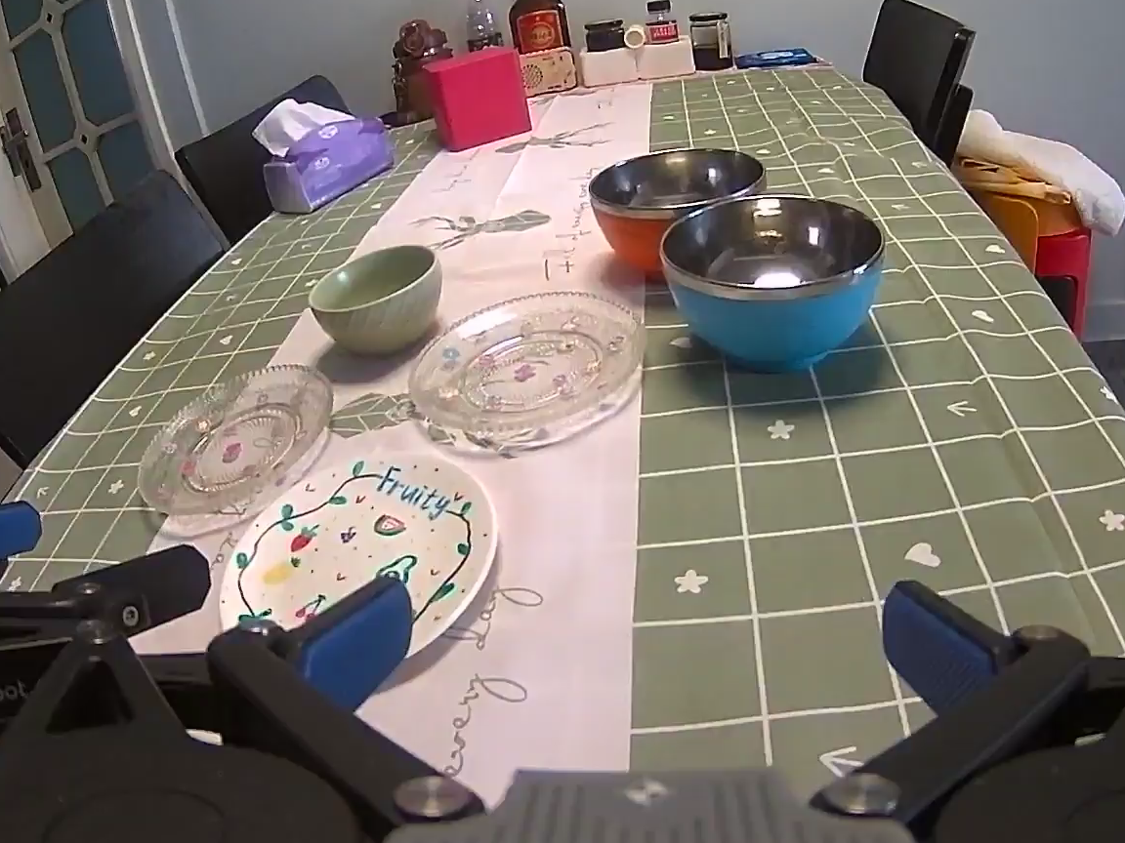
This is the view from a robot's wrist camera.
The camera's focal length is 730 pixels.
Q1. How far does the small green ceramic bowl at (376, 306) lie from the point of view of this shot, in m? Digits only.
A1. 0.450

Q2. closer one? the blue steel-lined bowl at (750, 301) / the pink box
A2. blue steel-lined bowl

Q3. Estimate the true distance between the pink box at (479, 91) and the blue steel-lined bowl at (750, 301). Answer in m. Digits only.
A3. 0.706

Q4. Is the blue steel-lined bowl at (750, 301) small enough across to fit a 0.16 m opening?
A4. Yes

